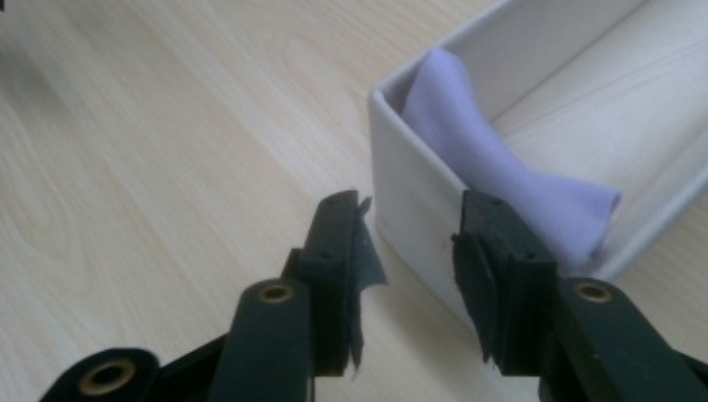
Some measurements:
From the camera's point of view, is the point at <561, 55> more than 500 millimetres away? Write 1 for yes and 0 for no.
0

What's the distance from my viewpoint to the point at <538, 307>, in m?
Approximately 0.072 metres

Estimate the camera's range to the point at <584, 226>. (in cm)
Approximately 10.4 centimetres

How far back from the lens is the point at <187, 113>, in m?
Approximately 0.285 metres

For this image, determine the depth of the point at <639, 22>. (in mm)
Approximately 287 millimetres

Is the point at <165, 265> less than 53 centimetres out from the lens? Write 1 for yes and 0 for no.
1

